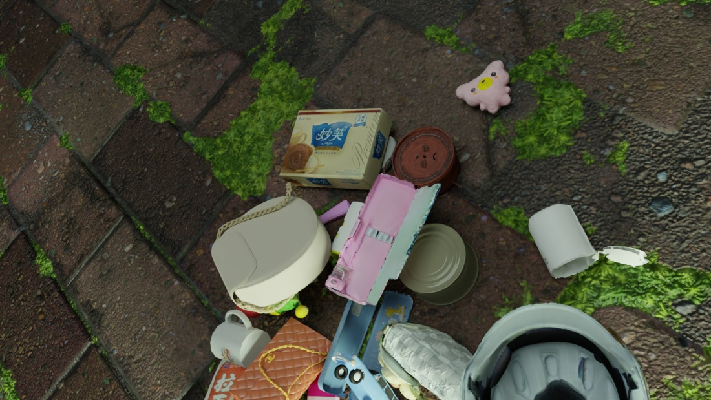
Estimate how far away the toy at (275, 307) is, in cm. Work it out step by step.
Edge pixels: (237, 307), (306, 307)
Actual span ≈ 13.2 cm
Span in the image = 306 - 237 = 69 px
Focal length ≈ 590 px
Depth = focal length · actual span / span in the image = 590 · 13.2 / 69 = 112.9 cm
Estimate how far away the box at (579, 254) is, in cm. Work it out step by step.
Edge pixels: (547, 268), (645, 252)
Actual span ≈ 15.3 cm
Span in the image = √((645 - 547)² + (268 - 252)²) = 99 px
Depth = focal length · actual span / span in the image = 590 · 15.3 / 99 = 91.2 cm
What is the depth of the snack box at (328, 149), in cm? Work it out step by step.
Edge pixels: (286, 151), (391, 152)
Actual span ≈ 21.2 cm
Span in the image = √((391 - 286)² + (152 - 151)²) = 105 px
Depth = focal length · actual span / span in the image = 590 · 21.2 / 105 = 119.1 cm
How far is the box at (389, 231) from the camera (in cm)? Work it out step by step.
Edge pixels: (404, 181), (346, 299)
Actual span ≈ 22.2 cm
Span in the image = √((404 - 346)² + (299 - 181)²) = 131 px
Depth = focal length · actual span / span in the image = 590 · 22.2 / 131 = 100.0 cm
